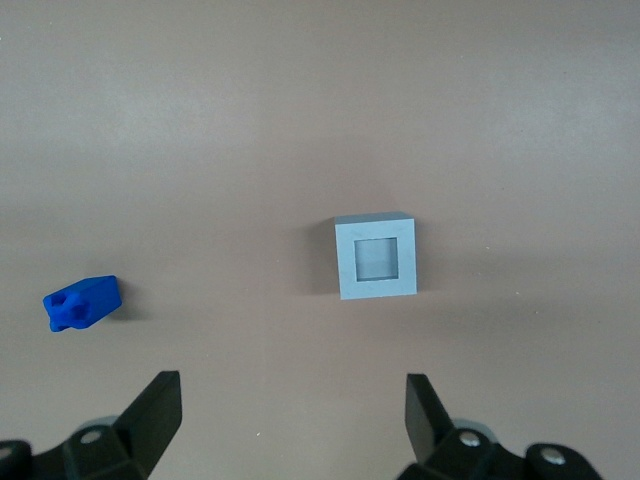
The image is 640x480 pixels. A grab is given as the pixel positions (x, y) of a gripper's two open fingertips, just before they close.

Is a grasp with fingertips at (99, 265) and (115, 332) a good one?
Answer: No

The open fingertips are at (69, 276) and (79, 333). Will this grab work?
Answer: Yes

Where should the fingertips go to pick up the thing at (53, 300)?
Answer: [[70, 275], [84, 332]]

